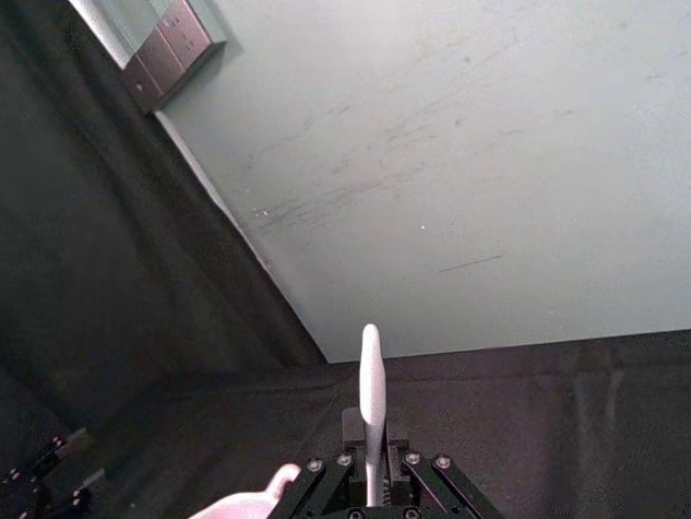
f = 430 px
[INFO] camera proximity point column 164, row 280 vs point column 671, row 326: point column 671, row 326
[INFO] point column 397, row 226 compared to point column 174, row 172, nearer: point column 397, row 226
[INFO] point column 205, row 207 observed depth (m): 0.93
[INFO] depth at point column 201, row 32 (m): 0.70
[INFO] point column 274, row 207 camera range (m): 0.90
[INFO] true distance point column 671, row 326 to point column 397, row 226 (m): 0.45
